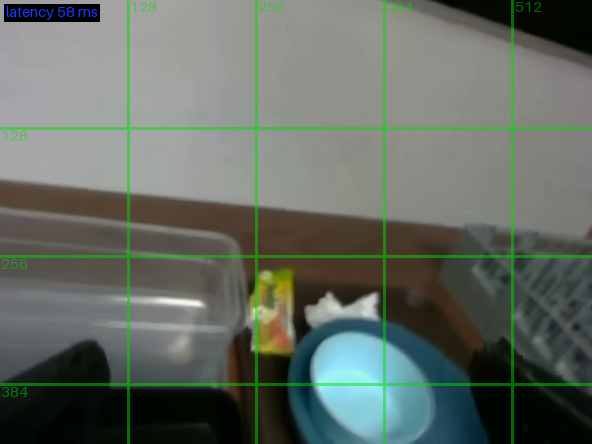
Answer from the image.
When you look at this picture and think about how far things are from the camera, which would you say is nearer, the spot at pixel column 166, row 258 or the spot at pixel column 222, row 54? The spot at pixel column 166, row 258
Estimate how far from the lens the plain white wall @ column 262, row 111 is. 607 millimeters
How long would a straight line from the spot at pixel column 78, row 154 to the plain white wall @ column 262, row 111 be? 274 millimeters
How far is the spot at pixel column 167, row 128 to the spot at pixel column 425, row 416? 490 millimeters
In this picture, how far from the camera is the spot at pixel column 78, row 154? 568 millimeters
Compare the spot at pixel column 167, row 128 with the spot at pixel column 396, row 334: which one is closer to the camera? The spot at pixel column 396, row 334
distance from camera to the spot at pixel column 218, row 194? 667 millimeters
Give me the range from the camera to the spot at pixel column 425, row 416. 371 millimeters
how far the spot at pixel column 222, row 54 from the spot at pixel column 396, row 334 427 millimeters
